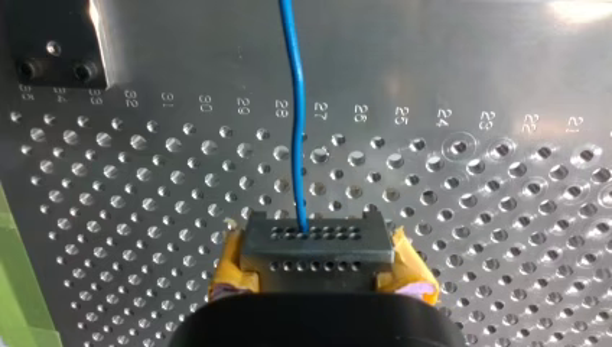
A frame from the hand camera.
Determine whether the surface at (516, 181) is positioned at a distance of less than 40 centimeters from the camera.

Yes

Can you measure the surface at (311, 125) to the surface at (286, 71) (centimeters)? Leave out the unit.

2.9

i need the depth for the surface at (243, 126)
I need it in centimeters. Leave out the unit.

22.8

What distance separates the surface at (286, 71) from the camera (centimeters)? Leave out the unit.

21.1

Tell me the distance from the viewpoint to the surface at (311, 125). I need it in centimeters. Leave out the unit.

22.2

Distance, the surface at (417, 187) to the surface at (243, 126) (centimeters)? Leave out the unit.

9.8

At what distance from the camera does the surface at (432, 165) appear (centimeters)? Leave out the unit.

22.4

